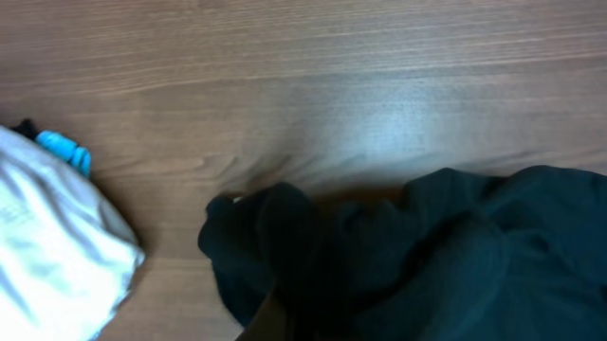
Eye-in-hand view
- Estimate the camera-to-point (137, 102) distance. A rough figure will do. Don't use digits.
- Thirty-seven centimetres.
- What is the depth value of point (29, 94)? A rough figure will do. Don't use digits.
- Thirty-eight centimetres.
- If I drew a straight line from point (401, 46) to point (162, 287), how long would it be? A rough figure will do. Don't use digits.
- Forty centimetres.
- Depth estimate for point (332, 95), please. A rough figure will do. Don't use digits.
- Thirty-five centimetres.
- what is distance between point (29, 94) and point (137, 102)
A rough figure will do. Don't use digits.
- Fourteen centimetres.
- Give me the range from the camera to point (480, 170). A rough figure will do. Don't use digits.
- Thirty-four centimetres.
